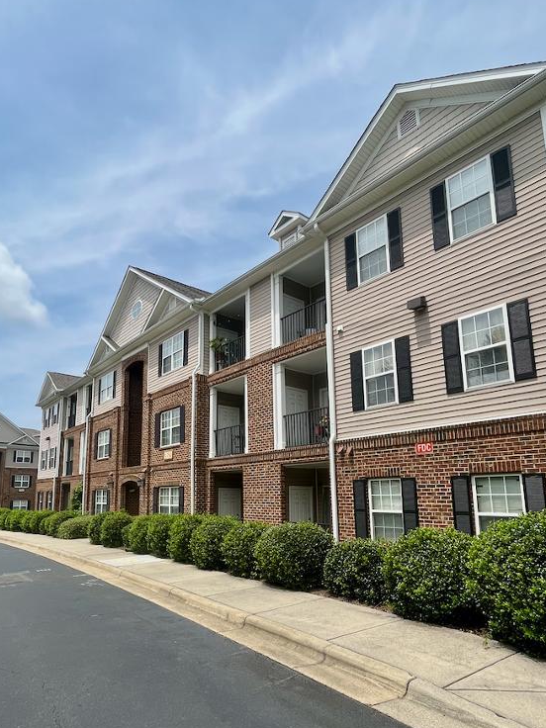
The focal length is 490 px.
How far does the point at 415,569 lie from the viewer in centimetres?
721

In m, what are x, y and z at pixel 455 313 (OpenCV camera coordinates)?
(3.87, -1.01, 10.83)

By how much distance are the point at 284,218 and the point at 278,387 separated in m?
6.74

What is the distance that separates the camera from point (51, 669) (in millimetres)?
5125

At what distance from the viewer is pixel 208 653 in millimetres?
5782

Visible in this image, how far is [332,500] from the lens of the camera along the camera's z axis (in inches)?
478

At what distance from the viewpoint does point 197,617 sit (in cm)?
762

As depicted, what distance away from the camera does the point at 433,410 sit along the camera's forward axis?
35.1 ft

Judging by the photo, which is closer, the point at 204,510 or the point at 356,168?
the point at 356,168

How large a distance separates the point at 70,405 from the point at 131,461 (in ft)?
32.6

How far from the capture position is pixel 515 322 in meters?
9.73

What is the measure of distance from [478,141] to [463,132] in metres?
0.42

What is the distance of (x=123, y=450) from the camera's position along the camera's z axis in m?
23.5

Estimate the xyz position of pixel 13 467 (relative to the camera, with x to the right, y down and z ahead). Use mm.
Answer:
(-30722, 12313, 55067)

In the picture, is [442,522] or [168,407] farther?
[168,407]

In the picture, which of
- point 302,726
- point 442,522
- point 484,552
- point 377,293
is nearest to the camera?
point 302,726

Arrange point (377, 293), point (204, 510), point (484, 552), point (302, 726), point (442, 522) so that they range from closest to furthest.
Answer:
point (302, 726)
point (484, 552)
point (442, 522)
point (377, 293)
point (204, 510)

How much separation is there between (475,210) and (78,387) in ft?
82.7

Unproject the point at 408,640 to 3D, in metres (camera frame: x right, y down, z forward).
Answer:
(1.76, 3.61, 6.00)

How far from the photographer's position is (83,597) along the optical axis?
29.8 ft

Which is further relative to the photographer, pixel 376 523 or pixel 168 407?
pixel 168 407

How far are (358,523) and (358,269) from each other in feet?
21.7

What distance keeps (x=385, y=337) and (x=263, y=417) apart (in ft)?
17.6
